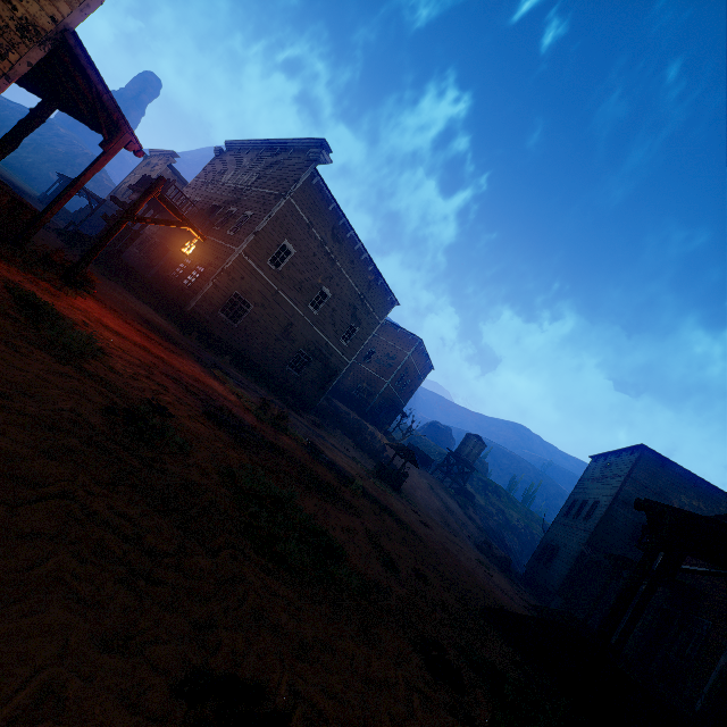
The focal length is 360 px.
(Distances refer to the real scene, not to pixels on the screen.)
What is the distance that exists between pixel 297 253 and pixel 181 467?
18704 millimetres

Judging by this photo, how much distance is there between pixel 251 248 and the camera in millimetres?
19219

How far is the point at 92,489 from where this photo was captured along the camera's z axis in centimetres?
271

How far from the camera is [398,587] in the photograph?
5.26 m

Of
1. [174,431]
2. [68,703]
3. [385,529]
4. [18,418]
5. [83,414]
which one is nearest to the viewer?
[68,703]

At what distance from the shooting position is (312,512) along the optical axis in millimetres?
5574

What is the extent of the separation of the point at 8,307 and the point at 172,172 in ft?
140

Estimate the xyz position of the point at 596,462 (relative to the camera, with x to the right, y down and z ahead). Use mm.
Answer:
(17881, 7614, 27844)

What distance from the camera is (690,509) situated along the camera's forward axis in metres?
20.5

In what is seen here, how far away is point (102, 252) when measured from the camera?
19781 millimetres

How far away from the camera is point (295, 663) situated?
2547 millimetres

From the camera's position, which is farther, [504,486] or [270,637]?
[504,486]

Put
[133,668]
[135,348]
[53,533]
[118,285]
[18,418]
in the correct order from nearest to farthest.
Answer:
1. [133,668]
2. [53,533]
3. [18,418]
4. [135,348]
5. [118,285]

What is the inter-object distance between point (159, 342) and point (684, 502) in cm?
2761

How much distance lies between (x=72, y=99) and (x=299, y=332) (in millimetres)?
15177

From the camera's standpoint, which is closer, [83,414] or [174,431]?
[83,414]

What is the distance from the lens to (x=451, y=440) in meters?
73.3

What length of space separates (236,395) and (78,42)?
28.6 ft

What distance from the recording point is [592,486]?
25609 millimetres

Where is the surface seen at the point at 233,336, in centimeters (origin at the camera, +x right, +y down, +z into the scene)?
(-734, -151, 2050)

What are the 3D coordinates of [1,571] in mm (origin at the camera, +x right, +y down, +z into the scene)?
(-1711, 986, 1719)

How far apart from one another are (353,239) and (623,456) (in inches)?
896
